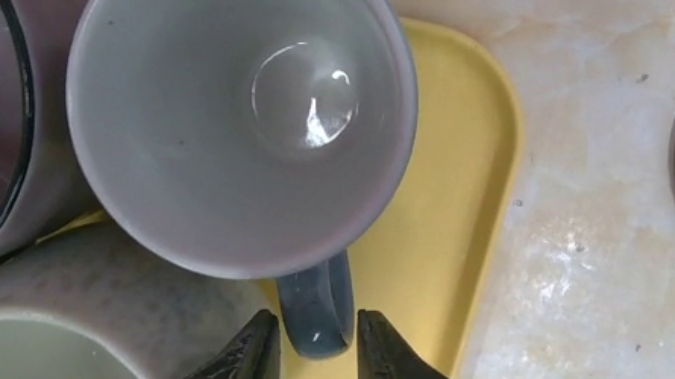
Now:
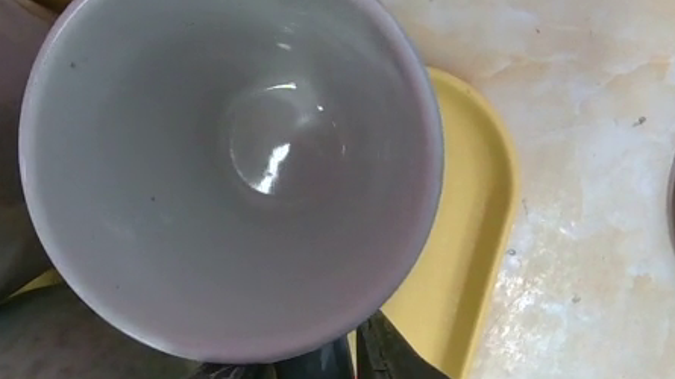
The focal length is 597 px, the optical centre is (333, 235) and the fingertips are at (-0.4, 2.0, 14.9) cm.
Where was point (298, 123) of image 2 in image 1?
[313, 77]
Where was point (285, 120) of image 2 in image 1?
[302, 75]
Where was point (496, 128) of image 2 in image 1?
[504, 84]
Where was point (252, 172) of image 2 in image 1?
[271, 121]
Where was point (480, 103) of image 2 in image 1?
[489, 62]
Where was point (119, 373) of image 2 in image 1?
[160, 289]
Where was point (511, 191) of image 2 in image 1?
[516, 145]
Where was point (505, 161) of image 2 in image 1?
[512, 116]
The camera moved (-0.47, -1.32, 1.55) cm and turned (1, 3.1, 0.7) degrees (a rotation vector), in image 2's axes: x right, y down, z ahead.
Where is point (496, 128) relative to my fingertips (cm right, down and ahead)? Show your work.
Same point in image 1: (504, 84)
Lens distortion: small
Corrected for the turn = (504, 84) rotated by (-1, -3.1, -0.7) degrees = (467, 95)
Disparity in y = 95 - 128 = -33 px
Pixels from centre = 95 - 235 = -140 px
Depth = (focal length × move down - pixels from centre × move ahead) / disparity = (597 × (-1.32) - (-140) × 1.55) / (-33) = (-788.04 - (-217)) / (-33) = -571.04 / (-33) = 17.3 cm
Right of the camera = (x - centre x) × depth / focal length = (496 - 333) × 17.3 / 597 = 4.7 cm
Down from the camera = (y - centre y) × depth / focal length = (128 - 235) × 17.3 / 597 = -3.1 cm
From the fingertips = (right, down, depth) - fingertips = (4.7, -3.1, 17.3) - (-0.4, 2.0, 14.9) = (5.1, -5.1, 2.4) cm
Is that point where the fingertips would close? no
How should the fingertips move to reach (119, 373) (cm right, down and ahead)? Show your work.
Same point in image 1: (160, 289)
Lens distortion: small
Corrected for the turn = (160, 289) rotated by (-1, -3.1, -0.7) degrees = (125, 303)
Disparity in y = 303 - 373 = -70 px
Pixels from centre = 303 - 235 = 68 px
Depth = (focal length × move down - pixels from centre × move ahead) / disparity = (597 × (-1.32) - 68 × 1.55) / (-70) = (-788.04 - 105.4) / (-70) = -893.44 / (-70) = 12.8 cm
Right of the camera = (x - centre x) × depth / focal length = (119 - 333) × 12.8 / 597 = -4.6 cm
Down from the camera = (y - centre y) × depth / focal length = (373 - 235) × 12.8 / 597 = 3.0 cm
From the fingertips = (right, down, depth) - fingertips = (-4.6, 3.0, 12.8) - (-0.4, 2.0, 14.9) = (-4.2, 1.0, -2.1) cm
Is that point where the fingertips would close? maybe
